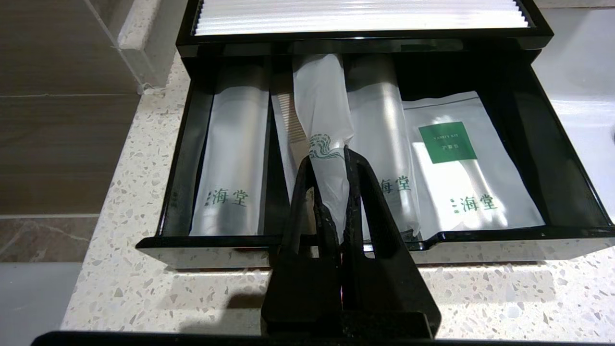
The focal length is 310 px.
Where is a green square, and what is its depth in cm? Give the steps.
Position in the image: (445, 136)
Edge pixels: (425, 145), (469, 139)
Apparent size = √((469 - 425)² + (145 - 139)²) = 44 px
Physical size ≈ 2.8 cm
Depth = focal length × physical size / apparent size = 310 × 2.8 / 44 = 19.7 cm
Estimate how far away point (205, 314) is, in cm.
16.8
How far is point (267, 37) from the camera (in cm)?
17.6
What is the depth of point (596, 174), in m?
0.376
